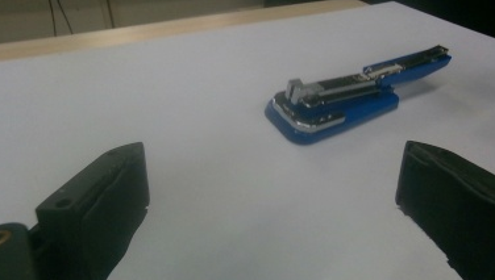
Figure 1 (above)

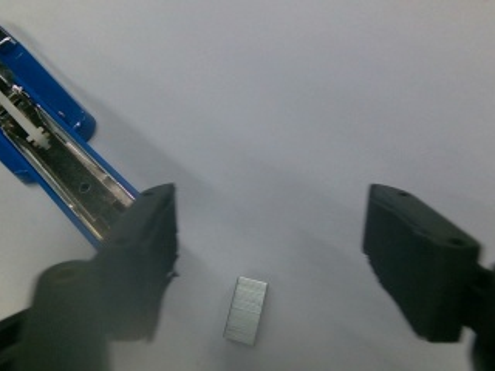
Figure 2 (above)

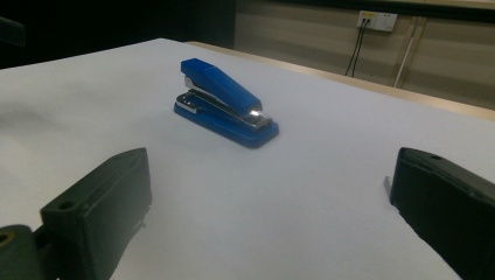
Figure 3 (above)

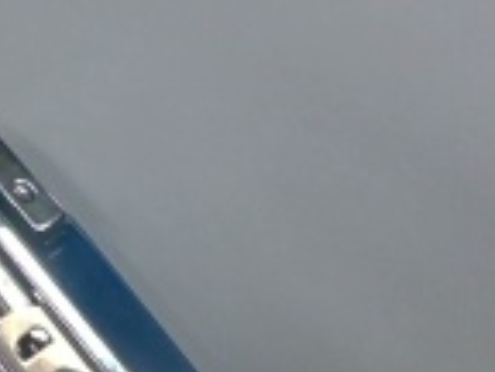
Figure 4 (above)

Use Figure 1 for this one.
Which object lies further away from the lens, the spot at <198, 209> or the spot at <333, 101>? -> spot at <333, 101>
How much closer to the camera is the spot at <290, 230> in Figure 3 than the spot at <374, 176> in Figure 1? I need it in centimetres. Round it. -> 4
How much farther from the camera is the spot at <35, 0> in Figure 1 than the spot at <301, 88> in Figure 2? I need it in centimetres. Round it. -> 87
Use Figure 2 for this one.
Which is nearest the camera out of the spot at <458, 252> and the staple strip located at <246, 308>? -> spot at <458, 252>
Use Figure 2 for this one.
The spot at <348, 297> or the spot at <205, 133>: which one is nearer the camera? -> spot at <348, 297>
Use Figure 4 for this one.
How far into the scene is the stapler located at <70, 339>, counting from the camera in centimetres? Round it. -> 13
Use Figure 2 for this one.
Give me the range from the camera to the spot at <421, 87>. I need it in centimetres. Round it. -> 17
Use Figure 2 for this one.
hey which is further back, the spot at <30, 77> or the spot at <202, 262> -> spot at <30, 77>
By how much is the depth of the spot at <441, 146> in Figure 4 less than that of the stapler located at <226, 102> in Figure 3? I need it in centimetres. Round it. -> 6
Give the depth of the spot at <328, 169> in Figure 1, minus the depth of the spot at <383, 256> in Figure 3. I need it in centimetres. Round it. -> 6
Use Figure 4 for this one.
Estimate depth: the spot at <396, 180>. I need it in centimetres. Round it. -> 20
